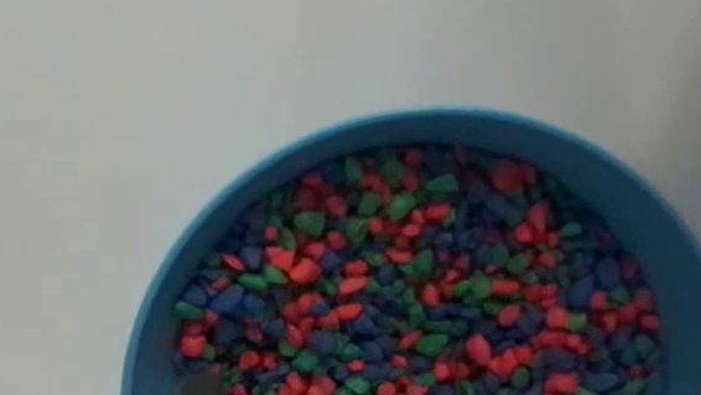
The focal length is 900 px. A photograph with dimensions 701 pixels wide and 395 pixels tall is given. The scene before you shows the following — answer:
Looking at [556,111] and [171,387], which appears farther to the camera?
[556,111]

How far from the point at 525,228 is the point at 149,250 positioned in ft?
0.417

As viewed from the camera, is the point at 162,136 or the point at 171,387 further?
the point at 162,136

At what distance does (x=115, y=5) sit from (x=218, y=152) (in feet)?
0.187

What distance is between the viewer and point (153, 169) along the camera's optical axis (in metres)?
0.302

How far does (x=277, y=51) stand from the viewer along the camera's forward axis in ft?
0.985

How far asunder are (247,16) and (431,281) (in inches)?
4.15

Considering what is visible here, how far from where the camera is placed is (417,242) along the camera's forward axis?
0.879 ft

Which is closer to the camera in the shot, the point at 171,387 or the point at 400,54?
the point at 171,387

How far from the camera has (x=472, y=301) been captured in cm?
27.5

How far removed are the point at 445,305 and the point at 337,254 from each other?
0.038 meters

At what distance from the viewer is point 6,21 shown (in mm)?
293

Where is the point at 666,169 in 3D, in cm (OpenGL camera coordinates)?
(10.7, 0.9, -31.4)

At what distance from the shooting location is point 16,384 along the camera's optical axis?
308 millimetres

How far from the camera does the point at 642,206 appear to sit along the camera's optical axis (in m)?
0.255

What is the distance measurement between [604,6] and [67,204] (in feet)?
0.622

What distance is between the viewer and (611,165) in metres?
0.245

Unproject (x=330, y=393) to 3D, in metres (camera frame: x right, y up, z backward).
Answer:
(-0.006, -0.060, -0.272)

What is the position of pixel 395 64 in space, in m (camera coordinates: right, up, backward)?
(0.014, 0.043, -0.303)

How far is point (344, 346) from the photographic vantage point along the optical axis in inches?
10.65

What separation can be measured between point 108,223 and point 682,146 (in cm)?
19.6
